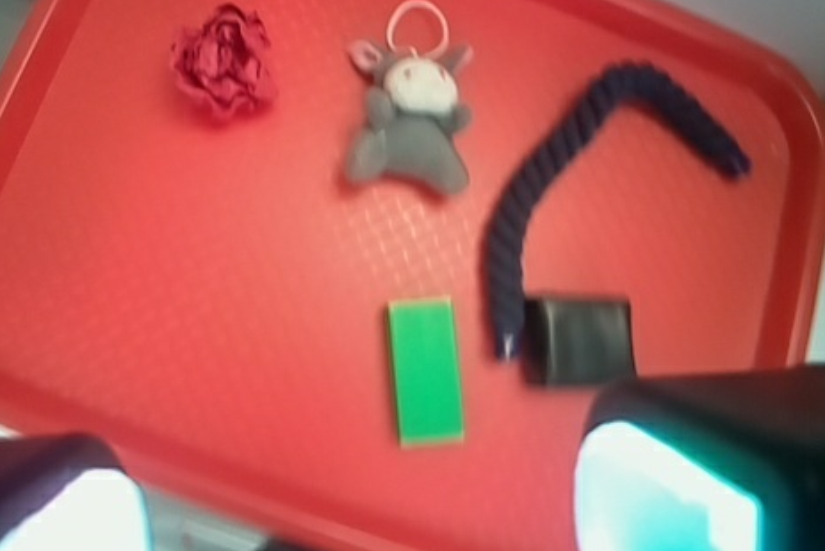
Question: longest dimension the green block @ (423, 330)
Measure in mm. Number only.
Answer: 64

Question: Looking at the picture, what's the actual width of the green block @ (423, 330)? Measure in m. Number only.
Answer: 0.029

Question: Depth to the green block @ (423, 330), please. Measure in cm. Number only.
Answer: 26.6

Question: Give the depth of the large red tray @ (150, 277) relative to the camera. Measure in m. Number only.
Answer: 0.272

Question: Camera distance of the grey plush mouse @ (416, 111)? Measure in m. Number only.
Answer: 0.260

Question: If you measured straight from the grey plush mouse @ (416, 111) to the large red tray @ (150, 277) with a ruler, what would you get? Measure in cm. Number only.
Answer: 14.4

